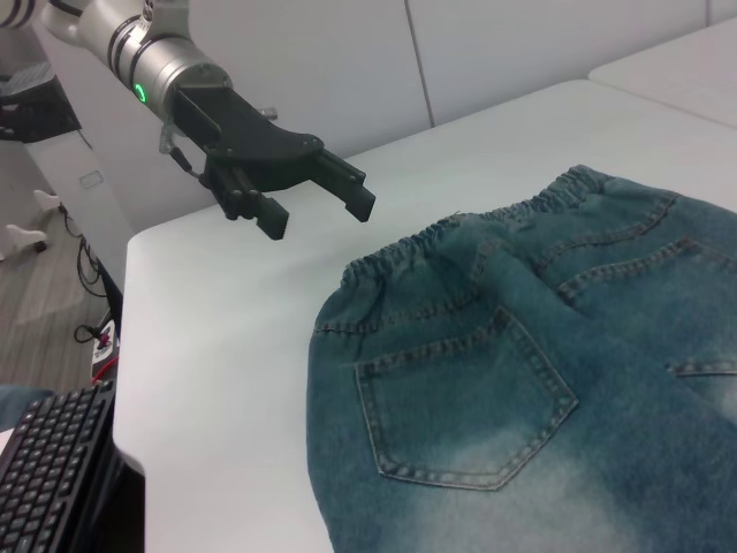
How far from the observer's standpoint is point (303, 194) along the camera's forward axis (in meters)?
0.796

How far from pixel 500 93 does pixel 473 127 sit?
81 mm

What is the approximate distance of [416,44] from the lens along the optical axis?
82.9cm

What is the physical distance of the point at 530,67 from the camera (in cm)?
87.9

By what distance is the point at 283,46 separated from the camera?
2.601 feet

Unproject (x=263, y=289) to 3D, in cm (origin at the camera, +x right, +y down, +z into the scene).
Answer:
(-10.0, 1.0, 62.0)

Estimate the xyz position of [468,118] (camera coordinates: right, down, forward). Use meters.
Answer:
(0.116, -0.200, 0.873)

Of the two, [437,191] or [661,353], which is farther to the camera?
[437,191]

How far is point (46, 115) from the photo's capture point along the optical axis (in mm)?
1644

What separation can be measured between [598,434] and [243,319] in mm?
314

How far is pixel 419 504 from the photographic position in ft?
1.209

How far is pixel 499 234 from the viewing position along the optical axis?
1.809 ft

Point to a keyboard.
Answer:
[45,460]

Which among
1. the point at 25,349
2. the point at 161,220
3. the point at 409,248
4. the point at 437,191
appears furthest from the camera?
the point at 25,349

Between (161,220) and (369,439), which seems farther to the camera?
(161,220)

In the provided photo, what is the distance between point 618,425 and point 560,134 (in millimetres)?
447

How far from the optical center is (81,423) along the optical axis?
563 millimetres

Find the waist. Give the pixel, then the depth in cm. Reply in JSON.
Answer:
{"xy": [461, 236], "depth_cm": 53.9}

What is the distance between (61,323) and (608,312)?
2.480m
